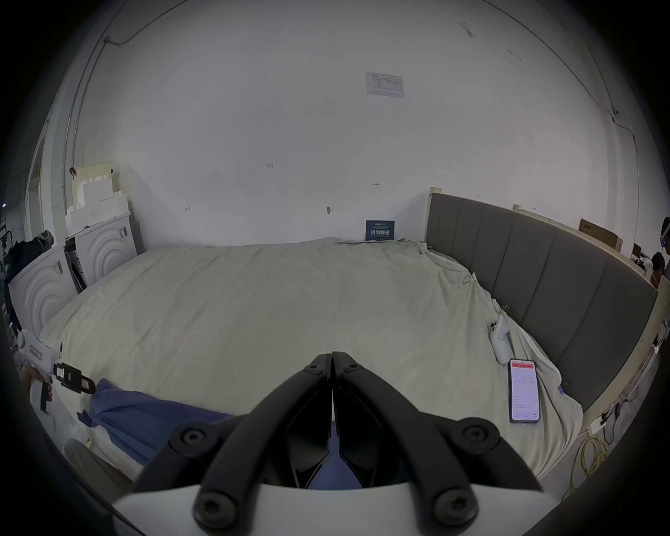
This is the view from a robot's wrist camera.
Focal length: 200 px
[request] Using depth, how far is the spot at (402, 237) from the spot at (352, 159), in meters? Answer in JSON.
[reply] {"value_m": 0.556}
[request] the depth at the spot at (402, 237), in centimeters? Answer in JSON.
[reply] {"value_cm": 118.4}
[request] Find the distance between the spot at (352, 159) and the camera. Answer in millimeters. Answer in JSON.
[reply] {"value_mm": 998}
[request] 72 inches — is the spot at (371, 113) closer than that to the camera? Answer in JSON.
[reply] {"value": true}
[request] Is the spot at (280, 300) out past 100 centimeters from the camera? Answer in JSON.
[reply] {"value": false}
